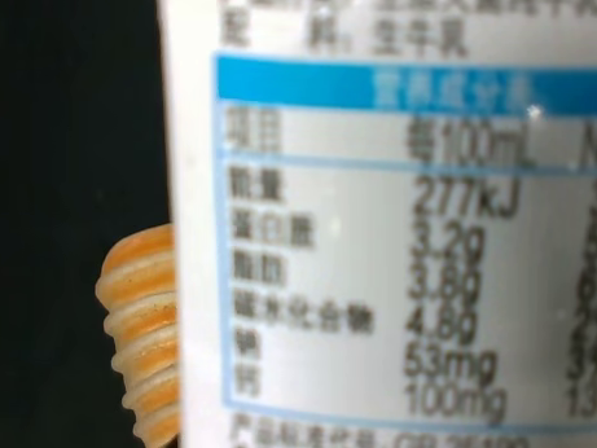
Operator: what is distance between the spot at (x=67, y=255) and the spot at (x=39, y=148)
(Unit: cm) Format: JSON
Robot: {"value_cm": 6.2}
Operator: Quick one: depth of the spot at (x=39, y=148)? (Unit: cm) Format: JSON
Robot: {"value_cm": 42.2}
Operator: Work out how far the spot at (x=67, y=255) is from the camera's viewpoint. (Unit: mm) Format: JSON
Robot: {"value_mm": 401}
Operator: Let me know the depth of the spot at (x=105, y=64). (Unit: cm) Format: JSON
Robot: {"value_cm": 43.5}
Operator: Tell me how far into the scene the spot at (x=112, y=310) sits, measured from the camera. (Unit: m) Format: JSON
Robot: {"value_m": 0.333}
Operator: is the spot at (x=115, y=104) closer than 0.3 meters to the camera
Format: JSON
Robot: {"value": false}
